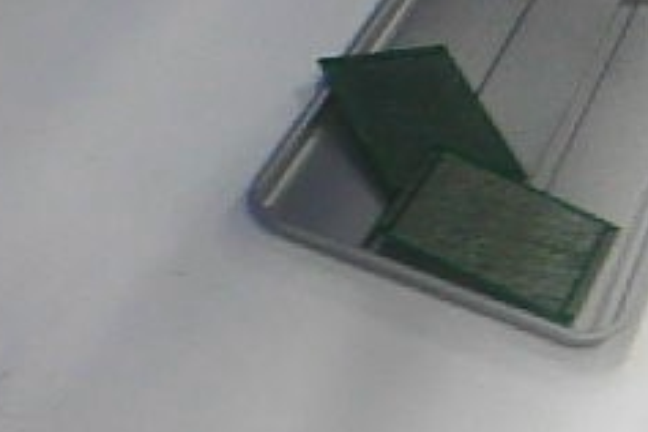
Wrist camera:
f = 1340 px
What gripper opening do I need for the thin green circuit board at (477, 228) (cm)? Return JSON.
Answer:
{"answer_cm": 7.8}
How far is the thin green circuit board at (477, 228) from where the picture was taken (cm)? Return JSON.
Answer:
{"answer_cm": 51.2}
